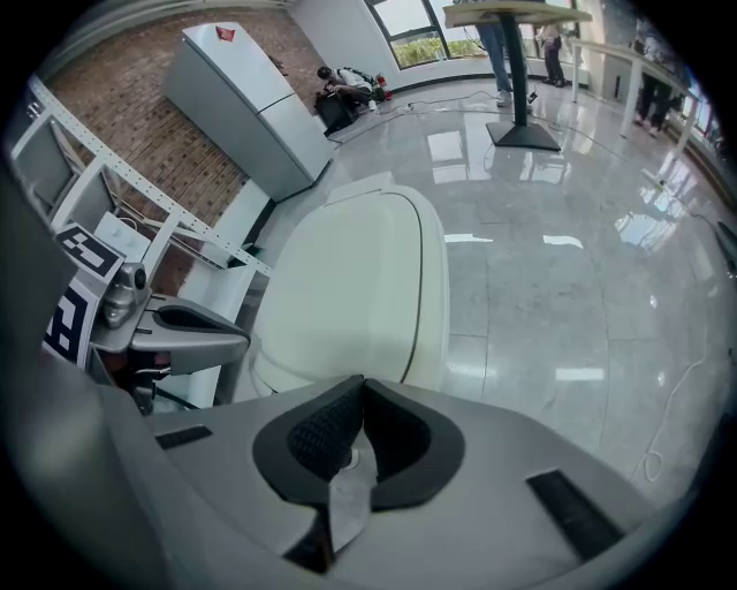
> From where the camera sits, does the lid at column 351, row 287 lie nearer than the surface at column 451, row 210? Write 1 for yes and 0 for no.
1
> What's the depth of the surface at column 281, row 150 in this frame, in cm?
about 94.5 cm
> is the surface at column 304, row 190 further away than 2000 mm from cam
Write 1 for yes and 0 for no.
0
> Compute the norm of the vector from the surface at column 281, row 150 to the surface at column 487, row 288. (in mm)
about 1451 mm
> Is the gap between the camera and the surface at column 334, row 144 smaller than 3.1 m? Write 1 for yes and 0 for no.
1
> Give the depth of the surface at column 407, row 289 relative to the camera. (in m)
about 0.129 m
